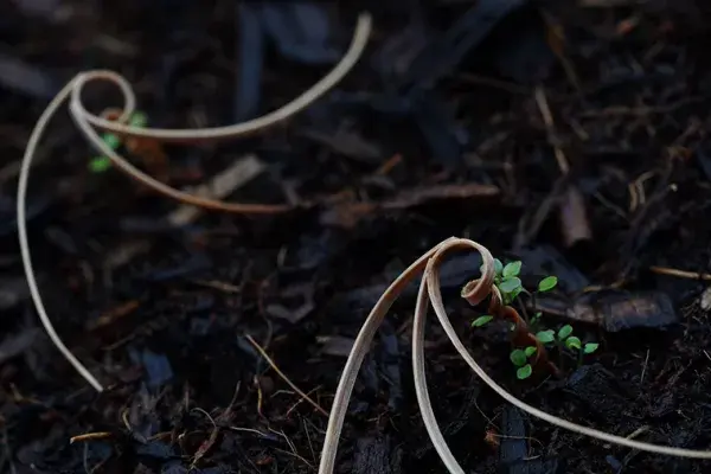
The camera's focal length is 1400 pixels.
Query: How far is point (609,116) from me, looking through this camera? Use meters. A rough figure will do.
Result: 0.45 m
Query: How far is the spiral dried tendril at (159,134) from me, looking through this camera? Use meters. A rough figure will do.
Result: 0.45 m
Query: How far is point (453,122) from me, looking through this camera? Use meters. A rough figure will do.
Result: 0.46 m
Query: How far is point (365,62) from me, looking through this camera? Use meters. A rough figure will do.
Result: 0.49 m
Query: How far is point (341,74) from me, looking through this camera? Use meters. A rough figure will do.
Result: 0.48 m
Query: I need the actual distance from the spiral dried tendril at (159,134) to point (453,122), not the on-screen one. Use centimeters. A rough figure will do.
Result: 10 cm
